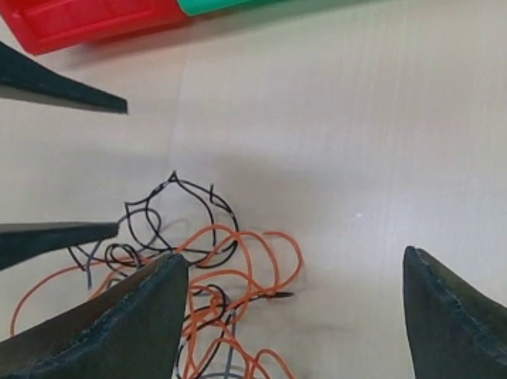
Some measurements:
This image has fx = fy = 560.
If this photo were printed on thin paper and viewed from the printed side, on which side would the red bin at <44, 2> be: right or left? Return JSON. Answer: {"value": "left"}
To find the red bin at <44, 2> in a copy of this photo rotated 180 degrees, should you look on the right or left? Return JSON. Answer: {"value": "right"}
